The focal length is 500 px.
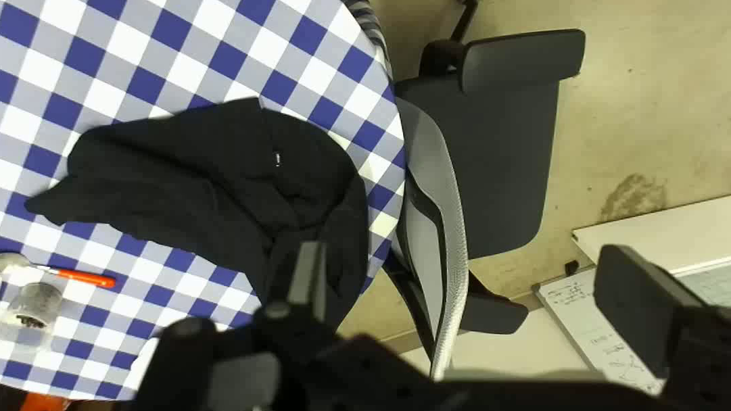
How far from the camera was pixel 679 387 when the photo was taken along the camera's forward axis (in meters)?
0.087

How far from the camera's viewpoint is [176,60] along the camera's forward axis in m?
0.682

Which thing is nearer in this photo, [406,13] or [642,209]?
[406,13]

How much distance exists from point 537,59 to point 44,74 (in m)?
0.813

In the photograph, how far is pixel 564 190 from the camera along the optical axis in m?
2.072

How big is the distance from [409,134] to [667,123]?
5.131 ft

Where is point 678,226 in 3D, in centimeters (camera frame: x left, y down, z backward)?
(-141.1, 9.6, -224.3)

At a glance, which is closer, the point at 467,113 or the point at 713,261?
the point at 467,113

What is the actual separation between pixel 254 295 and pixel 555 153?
4.821 ft

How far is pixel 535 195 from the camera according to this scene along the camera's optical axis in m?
1.267

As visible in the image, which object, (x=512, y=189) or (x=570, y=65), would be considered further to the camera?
(x=512, y=189)

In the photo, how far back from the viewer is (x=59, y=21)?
2.073 feet

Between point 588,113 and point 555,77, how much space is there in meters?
1.052

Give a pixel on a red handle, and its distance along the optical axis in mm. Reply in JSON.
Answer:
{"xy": [84, 277], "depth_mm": 818}

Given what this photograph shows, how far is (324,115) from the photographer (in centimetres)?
76.0

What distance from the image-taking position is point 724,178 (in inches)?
88.49

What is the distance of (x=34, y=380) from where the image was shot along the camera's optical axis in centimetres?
92.4

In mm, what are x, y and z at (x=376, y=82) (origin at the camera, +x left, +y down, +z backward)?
(-16, -186, -749)
